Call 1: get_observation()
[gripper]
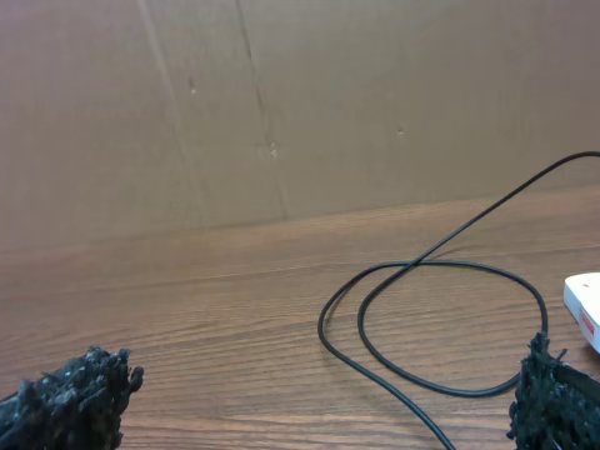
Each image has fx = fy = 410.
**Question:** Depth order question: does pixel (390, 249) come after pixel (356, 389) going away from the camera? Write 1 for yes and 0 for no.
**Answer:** 1

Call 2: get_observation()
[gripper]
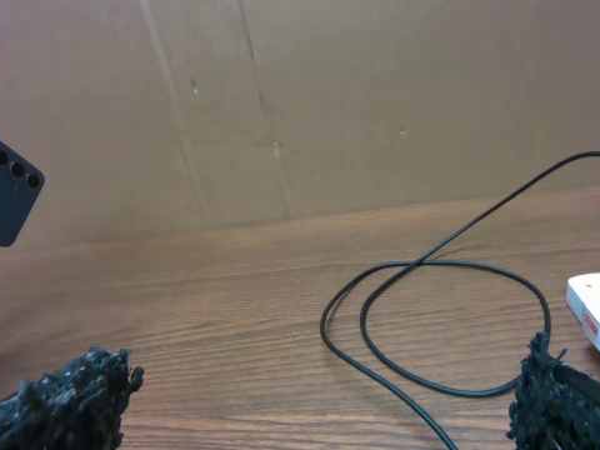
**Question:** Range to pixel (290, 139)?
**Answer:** 0.617 metres

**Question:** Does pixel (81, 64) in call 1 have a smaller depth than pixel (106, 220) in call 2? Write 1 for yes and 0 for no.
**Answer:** 1

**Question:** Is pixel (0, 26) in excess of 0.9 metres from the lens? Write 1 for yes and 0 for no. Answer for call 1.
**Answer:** 0

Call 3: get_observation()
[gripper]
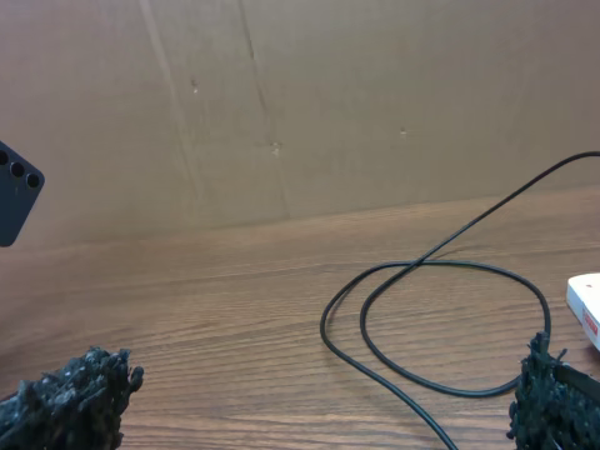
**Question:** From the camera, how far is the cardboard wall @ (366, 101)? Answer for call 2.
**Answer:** 0.573 metres

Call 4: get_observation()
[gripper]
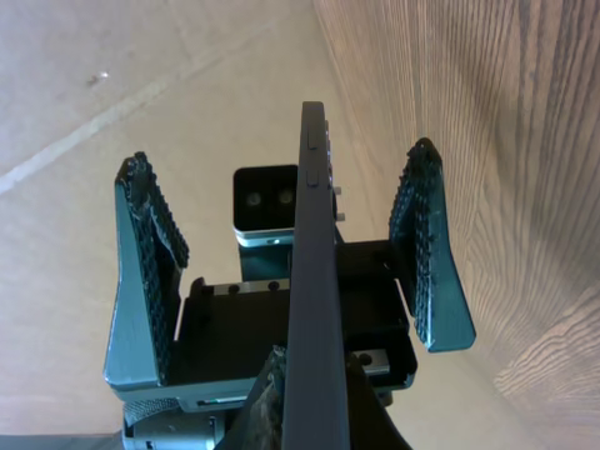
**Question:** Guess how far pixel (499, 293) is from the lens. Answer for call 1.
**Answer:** 0.391 metres

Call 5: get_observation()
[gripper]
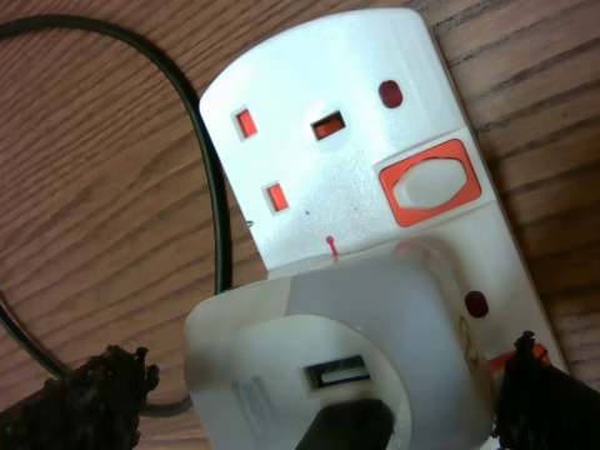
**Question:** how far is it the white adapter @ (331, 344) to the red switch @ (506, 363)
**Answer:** 0.048 metres

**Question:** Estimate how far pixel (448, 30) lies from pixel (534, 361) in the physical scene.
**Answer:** 0.086 metres

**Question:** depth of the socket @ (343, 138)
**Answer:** 0.100 metres

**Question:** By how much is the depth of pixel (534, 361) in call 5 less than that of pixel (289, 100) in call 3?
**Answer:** 0.512 metres

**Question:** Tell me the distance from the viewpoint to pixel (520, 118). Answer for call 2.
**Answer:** 0.541 metres

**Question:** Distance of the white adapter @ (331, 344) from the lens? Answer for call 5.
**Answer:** 0.075 metres

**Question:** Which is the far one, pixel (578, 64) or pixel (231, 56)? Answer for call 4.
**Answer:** pixel (231, 56)

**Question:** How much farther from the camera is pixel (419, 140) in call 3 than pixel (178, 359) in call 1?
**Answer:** 0.170 metres

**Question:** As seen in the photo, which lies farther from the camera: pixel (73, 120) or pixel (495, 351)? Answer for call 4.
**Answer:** pixel (495, 351)

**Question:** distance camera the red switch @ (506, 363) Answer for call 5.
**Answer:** 0.093 metres

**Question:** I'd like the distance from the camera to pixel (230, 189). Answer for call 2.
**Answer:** 0.669 metres

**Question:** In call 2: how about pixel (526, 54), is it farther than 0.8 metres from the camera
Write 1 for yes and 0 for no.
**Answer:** 0

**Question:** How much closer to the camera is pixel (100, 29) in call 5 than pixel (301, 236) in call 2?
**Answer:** 0.442 metres

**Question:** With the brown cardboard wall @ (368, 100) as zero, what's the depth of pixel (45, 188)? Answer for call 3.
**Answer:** 0.161 metres

